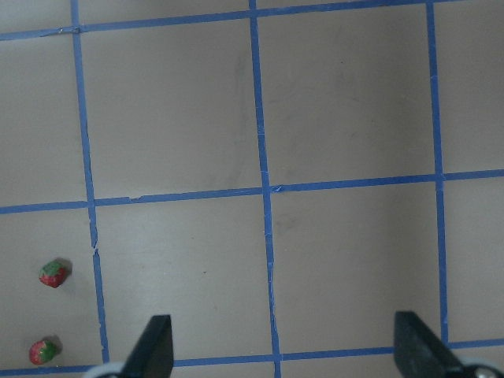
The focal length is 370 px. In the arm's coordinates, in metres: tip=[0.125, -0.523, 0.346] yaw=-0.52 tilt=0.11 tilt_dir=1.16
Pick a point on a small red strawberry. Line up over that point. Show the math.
Small red strawberry: at (53, 273)
Going straight down, the gripper lands at: (268, 233)
Offset right in the picture ≈ -0.293 m
Offset up in the picture ≈ -0.048 m
Picture right, in the arm's axes = (cos(yaw), sin(yaw)) = (cos(-0.52), sin(-0.52)) = (0.868, -0.497)
Picture up, in the arm's axes = (-sin(yaw), cos(yaw)) = (0.497, 0.868)
Move = offset right × picture right + offset up × picture up = -0.293 × (0.868, -0.497) + (-0.048) × (0.497, 0.868) = (-0.278, 0.104) m
New position = tip + move = (0.125, -0.523) + (-0.278, 0.104) = (-0.153, -0.419) m
Length of the move = √((-0.278)² + 0.104²) = 0.297 m
Lined up already (within 0.02 m)? 0.297 ≥ 0.02, so no
